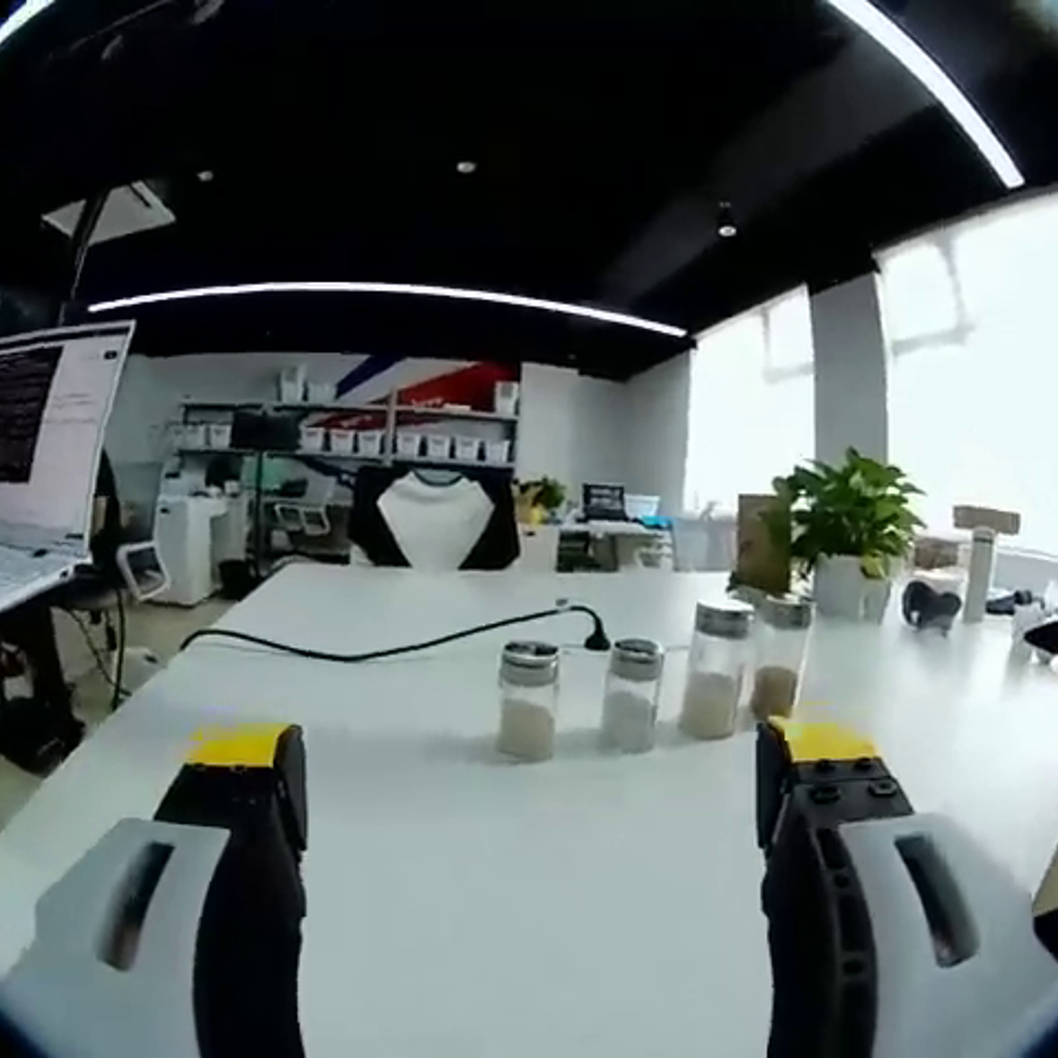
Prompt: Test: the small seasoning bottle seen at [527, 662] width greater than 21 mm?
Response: yes

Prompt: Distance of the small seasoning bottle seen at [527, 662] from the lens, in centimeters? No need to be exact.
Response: 33 cm

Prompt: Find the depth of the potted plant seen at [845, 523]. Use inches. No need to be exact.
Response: 32 in

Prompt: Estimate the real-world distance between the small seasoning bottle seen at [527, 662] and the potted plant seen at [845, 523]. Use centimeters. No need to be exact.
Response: 83 cm

